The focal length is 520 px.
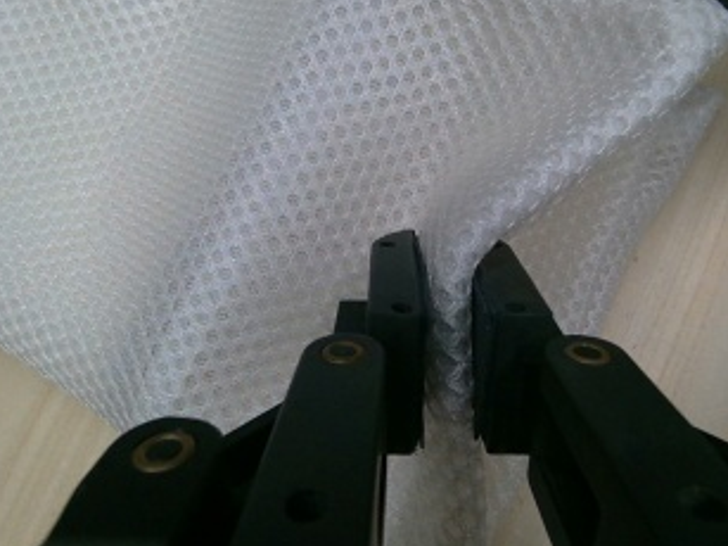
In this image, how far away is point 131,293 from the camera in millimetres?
140

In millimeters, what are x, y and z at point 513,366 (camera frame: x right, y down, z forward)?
(23, 15, 78)

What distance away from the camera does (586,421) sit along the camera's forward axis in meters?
0.058

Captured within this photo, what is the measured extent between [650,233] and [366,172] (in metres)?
0.077

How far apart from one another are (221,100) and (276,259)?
52mm

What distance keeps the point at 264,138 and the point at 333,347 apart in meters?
0.076

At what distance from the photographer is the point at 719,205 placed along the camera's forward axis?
13.4cm

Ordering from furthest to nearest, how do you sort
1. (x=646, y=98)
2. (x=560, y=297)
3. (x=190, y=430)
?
(x=560, y=297)
(x=646, y=98)
(x=190, y=430)

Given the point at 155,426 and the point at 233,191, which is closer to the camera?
the point at 155,426

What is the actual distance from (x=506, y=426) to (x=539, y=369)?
0.036 feet

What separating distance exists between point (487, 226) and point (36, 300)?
0.406 ft

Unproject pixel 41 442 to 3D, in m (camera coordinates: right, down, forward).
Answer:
(-0.089, 0.047, 0.147)

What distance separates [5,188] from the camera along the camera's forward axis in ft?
0.524

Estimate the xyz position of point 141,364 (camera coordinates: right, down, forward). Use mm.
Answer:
(-55, 23, 131)

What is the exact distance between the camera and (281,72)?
0.439ft

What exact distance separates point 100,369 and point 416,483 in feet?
0.279

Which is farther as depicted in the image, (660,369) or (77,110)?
(77,110)

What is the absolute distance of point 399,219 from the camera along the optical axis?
0.127m

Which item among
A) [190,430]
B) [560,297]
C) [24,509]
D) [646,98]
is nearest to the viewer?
[190,430]

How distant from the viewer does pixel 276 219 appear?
131mm

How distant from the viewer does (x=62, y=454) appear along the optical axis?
146mm

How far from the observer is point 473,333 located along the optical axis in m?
0.089
